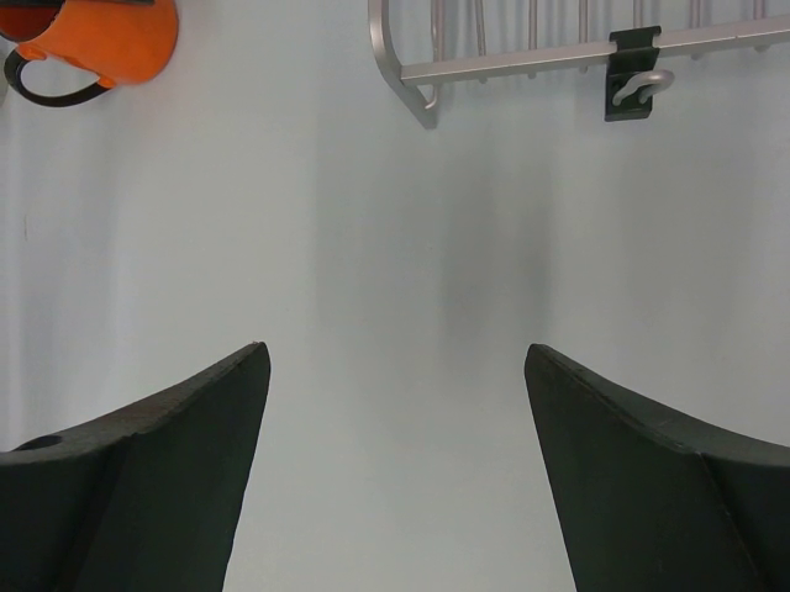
Current distance from fingertips to the orange mug seen at (119, 40)? Measure in cm. Answer in JSON.
Answer: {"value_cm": 33.0}
